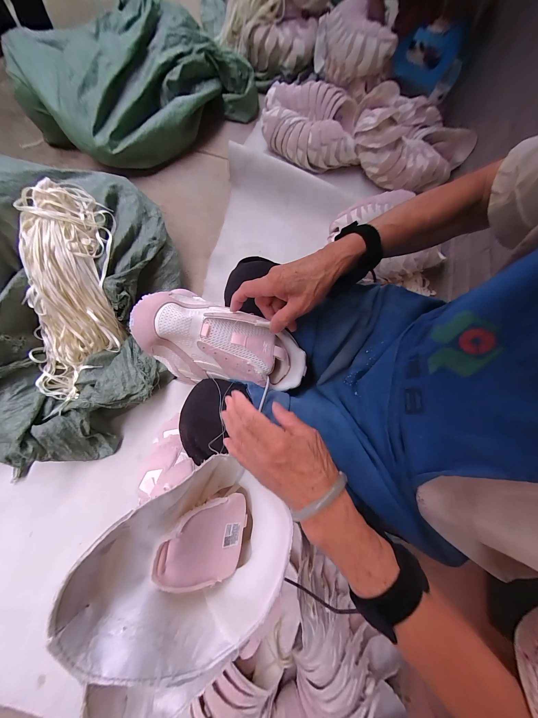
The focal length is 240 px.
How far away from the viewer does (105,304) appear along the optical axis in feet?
2.14

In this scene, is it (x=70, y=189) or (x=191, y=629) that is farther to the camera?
(x=70, y=189)

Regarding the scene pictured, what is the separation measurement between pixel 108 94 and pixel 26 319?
858 mm

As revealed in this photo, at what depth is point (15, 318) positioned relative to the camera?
0.59m

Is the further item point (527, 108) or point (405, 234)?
point (527, 108)

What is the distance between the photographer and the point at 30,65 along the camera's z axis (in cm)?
83.8

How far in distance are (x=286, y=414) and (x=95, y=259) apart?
2.128ft

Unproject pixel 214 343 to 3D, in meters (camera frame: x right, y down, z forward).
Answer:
(-0.071, -0.021, 0.317)

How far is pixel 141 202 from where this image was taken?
28.24 inches

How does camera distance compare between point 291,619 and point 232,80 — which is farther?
point 232,80

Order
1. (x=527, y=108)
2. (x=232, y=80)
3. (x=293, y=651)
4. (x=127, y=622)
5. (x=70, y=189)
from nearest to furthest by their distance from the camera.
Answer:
(x=127, y=622) → (x=293, y=651) → (x=70, y=189) → (x=527, y=108) → (x=232, y=80)

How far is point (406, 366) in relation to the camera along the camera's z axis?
0.29 metres

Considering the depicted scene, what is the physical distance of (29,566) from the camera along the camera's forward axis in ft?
1.98

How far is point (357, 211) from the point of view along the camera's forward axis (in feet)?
2.72

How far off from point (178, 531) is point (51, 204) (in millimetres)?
756

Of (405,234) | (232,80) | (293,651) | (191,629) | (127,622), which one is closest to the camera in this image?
(127,622)

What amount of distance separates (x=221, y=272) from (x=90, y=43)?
0.91m

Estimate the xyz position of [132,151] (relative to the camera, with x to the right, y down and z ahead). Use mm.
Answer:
(-518, -783, 911)

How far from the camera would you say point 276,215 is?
102.4 centimetres

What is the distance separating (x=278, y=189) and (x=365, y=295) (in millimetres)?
818

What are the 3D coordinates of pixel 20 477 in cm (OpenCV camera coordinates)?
(-66.7, 31.7, 64.6)

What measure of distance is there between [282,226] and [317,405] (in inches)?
37.81

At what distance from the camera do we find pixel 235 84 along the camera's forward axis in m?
1.07
